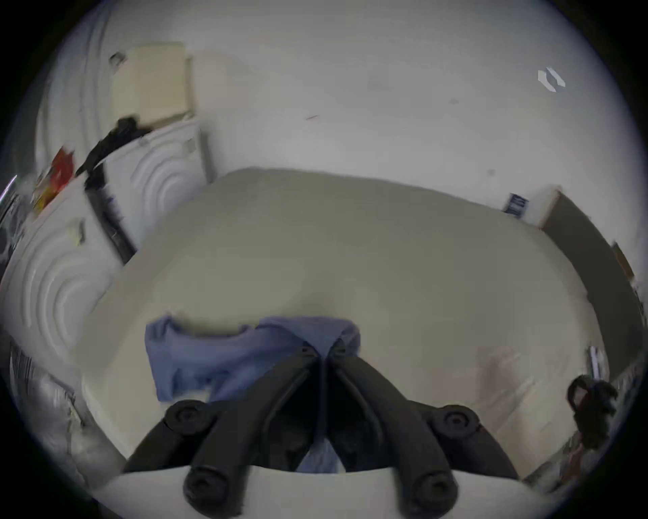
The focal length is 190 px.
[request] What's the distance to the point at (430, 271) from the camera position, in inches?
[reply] 19.2in.
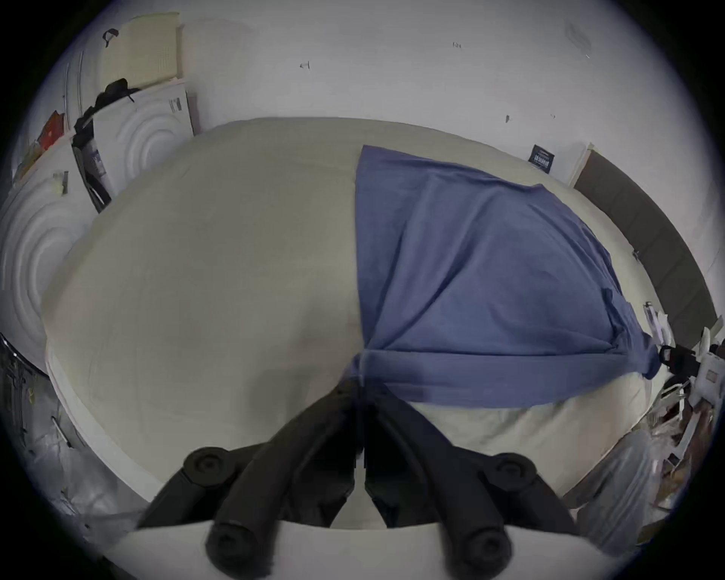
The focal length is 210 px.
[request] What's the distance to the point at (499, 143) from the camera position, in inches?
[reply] 30.4in.
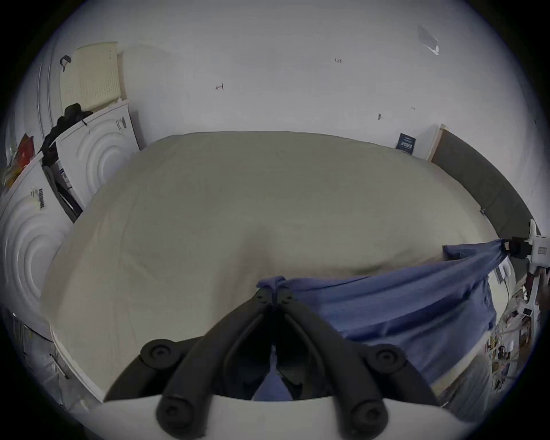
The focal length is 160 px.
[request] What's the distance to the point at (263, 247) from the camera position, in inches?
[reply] 11.1in.
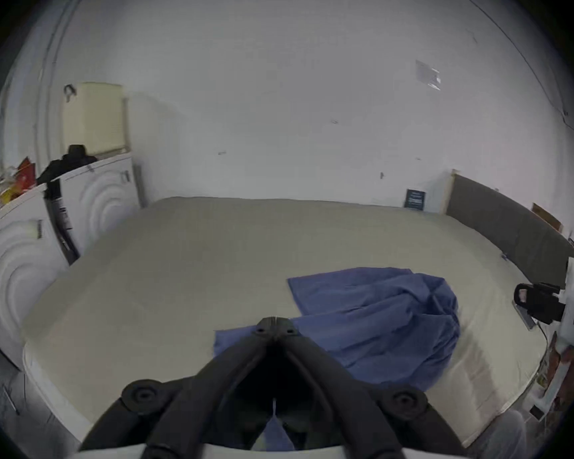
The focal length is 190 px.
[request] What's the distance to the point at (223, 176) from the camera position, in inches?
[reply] 43.0in.
